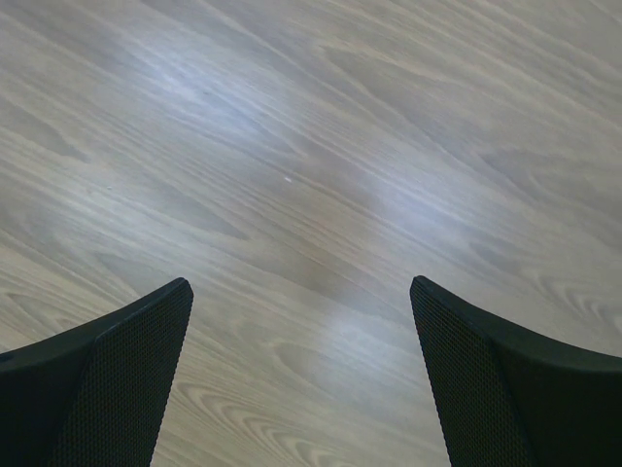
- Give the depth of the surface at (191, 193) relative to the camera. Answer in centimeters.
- 28.7 cm or so.
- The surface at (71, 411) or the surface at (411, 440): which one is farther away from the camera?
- The surface at (411, 440) sits farther back.
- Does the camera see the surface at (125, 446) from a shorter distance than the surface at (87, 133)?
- yes
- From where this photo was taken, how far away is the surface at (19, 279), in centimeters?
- Its depth is about 30.6 cm.
